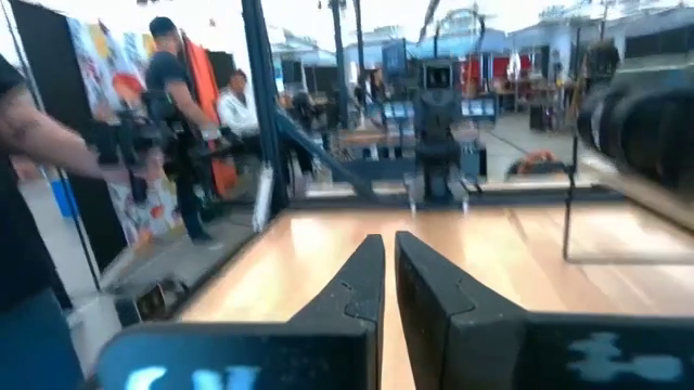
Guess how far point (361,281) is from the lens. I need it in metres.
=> 0.075
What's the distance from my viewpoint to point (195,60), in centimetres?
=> 355.0
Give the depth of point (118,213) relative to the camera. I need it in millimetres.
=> 2642
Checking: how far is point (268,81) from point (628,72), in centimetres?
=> 62.1
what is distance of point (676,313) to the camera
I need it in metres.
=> 0.375
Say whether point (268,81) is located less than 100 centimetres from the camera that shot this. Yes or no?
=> yes
